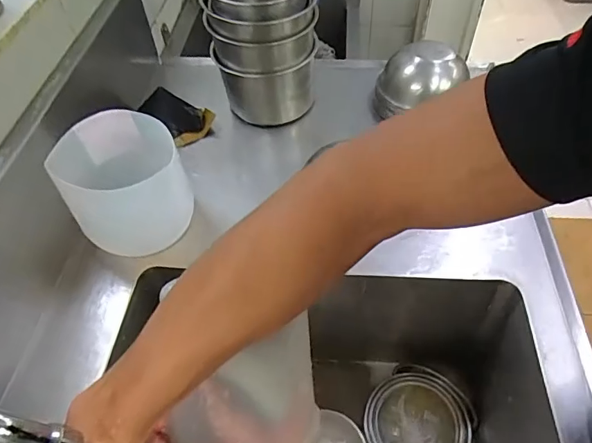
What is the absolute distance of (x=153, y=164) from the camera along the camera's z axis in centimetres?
66.0

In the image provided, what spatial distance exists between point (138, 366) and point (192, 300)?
55 millimetres

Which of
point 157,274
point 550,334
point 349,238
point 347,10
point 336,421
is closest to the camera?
point 349,238

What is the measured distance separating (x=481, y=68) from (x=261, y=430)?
2.574ft

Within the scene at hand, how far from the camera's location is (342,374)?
33.32 inches

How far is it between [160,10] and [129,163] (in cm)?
67.0

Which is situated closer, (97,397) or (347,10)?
(97,397)

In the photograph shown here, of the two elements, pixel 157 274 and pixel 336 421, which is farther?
pixel 336 421

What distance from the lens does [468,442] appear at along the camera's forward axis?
72.6cm

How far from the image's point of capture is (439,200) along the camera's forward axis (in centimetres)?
24.4

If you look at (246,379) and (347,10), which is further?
(347,10)

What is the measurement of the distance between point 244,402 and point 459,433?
517 millimetres

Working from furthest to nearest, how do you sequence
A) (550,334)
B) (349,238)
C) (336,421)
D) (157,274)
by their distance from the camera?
1. (336,421)
2. (157,274)
3. (550,334)
4. (349,238)

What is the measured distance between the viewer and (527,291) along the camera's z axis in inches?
22.08

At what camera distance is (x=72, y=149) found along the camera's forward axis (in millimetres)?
619

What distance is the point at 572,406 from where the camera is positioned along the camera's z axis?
1.617ft

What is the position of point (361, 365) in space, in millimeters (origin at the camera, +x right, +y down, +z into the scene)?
(122, 270, 847)

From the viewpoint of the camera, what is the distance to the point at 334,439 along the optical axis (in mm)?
764

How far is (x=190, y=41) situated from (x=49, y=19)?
381mm

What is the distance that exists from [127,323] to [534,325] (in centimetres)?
51.9

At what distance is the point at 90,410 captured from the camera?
11.60 inches

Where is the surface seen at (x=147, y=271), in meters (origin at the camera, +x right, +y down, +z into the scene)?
(-0.199, 0.068, 0.626)

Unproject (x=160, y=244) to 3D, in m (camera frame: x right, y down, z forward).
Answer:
(-0.181, 0.030, 0.623)
